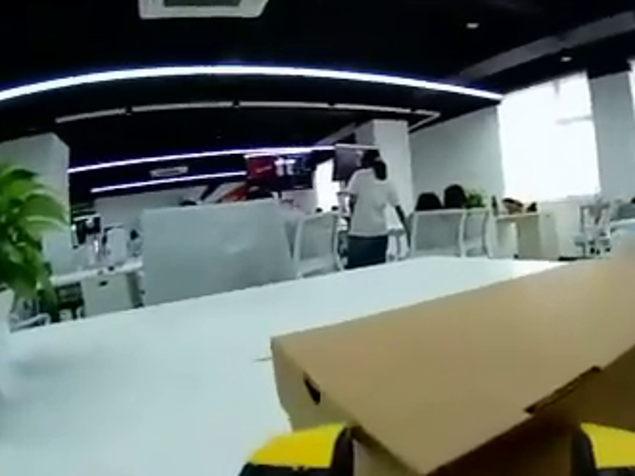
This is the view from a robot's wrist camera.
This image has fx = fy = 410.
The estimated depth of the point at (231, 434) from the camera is 300 millimetres.
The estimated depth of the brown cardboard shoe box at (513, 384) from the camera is 117 millimetres.
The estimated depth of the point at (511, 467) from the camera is 97 millimetres.
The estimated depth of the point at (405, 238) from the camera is 3377 millimetres.
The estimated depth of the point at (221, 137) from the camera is 6296 millimetres.
